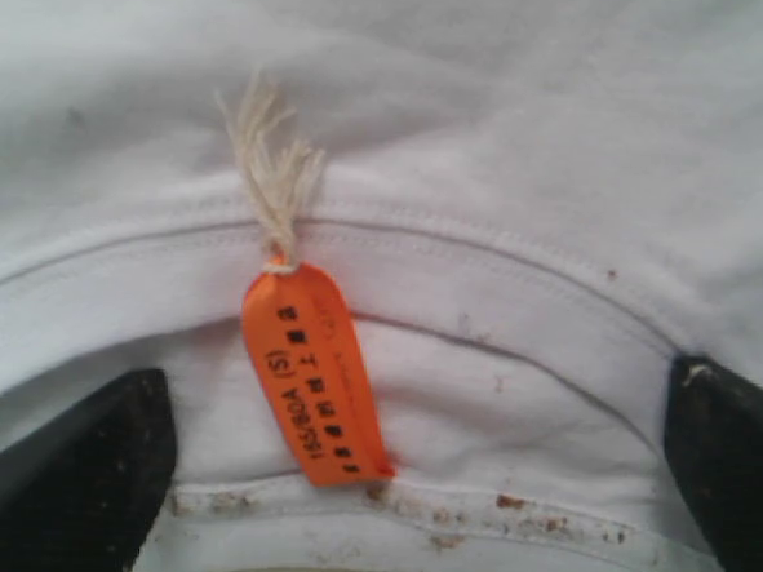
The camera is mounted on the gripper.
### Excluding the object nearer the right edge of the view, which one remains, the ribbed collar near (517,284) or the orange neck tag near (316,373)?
the orange neck tag

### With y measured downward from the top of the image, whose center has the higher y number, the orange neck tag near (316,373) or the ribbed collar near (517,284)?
the orange neck tag

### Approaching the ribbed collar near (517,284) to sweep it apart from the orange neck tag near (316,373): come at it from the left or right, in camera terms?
left

